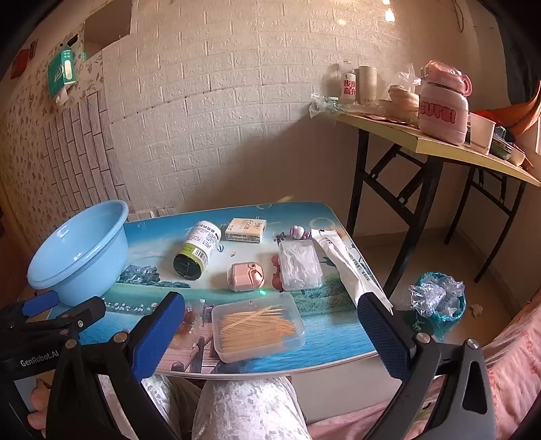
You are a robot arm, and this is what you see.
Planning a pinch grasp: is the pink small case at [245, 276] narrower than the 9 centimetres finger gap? yes
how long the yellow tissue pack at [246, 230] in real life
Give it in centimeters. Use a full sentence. End to end, the yellow tissue pack at [246, 230] spans about 7 centimetres.
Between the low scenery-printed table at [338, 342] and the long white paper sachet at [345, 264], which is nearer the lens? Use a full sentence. Of the long white paper sachet at [345, 264] and the low scenery-printed table at [338, 342], the one in front from the camera's view is the low scenery-printed table.
